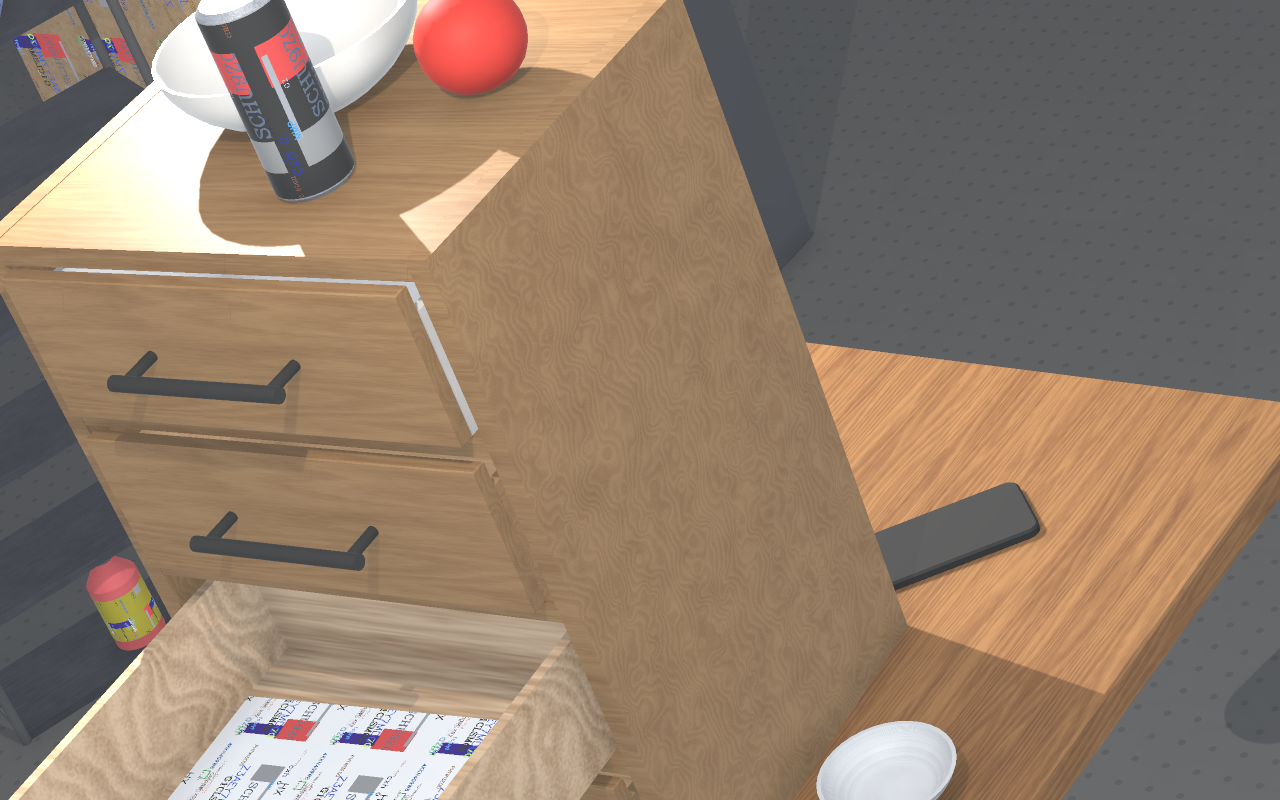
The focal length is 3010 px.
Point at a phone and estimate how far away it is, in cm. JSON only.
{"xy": [957, 534], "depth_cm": 225.8}
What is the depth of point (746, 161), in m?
4.147
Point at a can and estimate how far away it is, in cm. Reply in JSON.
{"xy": [277, 96], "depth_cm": 180.0}
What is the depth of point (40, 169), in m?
3.639
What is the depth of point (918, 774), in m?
2.057
